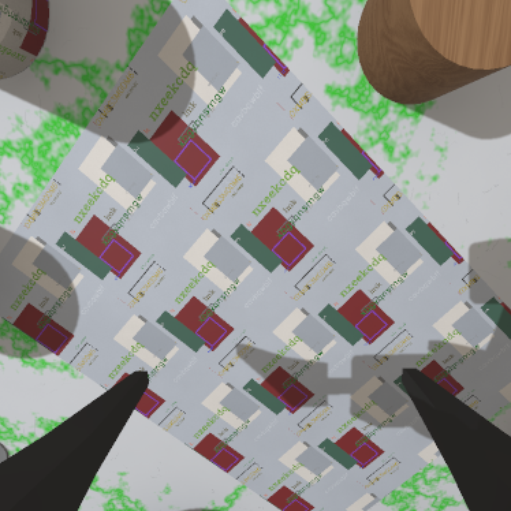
[request] Can you see if the cylinder at pixel column 457, row 30 is left of the fingertips?
[A] Yes [B] No
[reply] B
[request] Straight-line distance, gripper fingertips to the sheet of paper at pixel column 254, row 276?
[A] 34 mm [B] 74 mm
[reply] B
[request] Give the two-axis move, ignoring depth, that centers the gripper on the point at column 301, row 84.
[A] 12 mm right / 125 mm down [B] 12 mm right / 125 mm up
[reply] B
[request] In this picture, the point at column 141, row 329 is left of the gripper or right?
[A] right [B] left
[reply] B
[request] With 150 mm more along my pointing direction, would I still be short of the point at column 141, row 329?
[A] Yes [B] No
[reply] B
[request] Robot, how far up or down in your own frame do you need to shift to line up with the cylinder at pixel column 457, row 30?
[A] 124 mm down [B] 124 mm up
[reply] B
